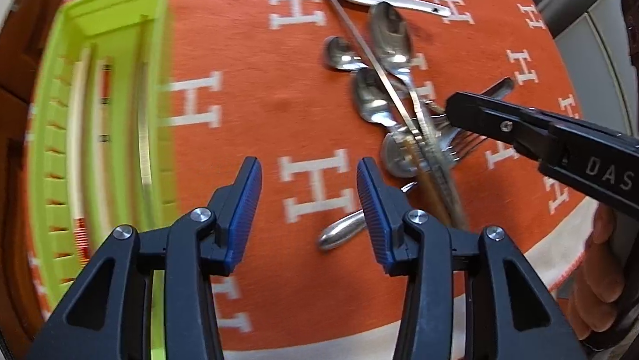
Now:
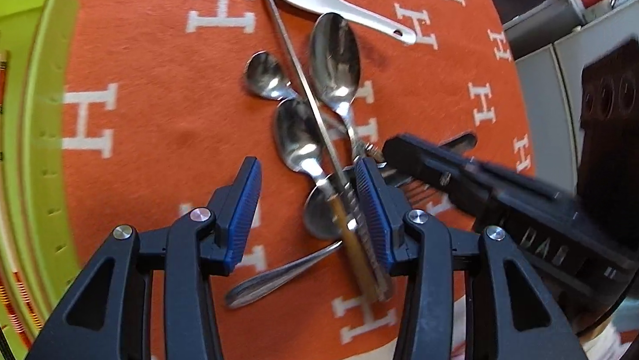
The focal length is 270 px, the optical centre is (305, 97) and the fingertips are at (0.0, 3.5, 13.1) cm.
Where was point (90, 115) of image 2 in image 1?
[198, 97]
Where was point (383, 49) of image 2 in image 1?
[427, 28]
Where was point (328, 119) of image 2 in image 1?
[394, 83]
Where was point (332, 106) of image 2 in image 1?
[395, 74]
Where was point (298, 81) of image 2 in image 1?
[365, 56]
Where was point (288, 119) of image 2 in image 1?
[362, 84]
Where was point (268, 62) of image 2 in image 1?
[339, 44]
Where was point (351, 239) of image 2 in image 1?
[424, 176]
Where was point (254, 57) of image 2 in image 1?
[328, 42]
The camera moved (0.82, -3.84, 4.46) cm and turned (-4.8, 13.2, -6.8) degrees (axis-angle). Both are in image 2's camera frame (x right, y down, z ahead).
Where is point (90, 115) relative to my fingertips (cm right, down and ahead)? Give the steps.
In image 1: (198, 97)
Lens distortion: too large to triangulate
Estimated depth ~ 12.4 cm
Right of the camera ~ -12.9 cm
Down from the camera ~ 1.1 cm
From the fingertips = (right, down, depth) - fingertips = (-12.9, 1.1, 12.4) - (0.0, 3.5, 13.1) = (-12.9, -2.4, -0.7) cm
Is that point where the fingertips would close? no
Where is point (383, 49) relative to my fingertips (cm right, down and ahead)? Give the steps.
In image 1: (427, 28)
Lens distortion: too large to triangulate
Estimated depth ~ 21.1 cm
Right of the camera ~ 6.3 cm
Down from the camera ~ -3.9 cm
From the fingertips = (right, down, depth) - fingertips = (6.3, -3.9, 21.1) - (0.0, 3.5, 13.1) = (6.3, -7.4, 8.0) cm
Is that point where the fingertips would close? no
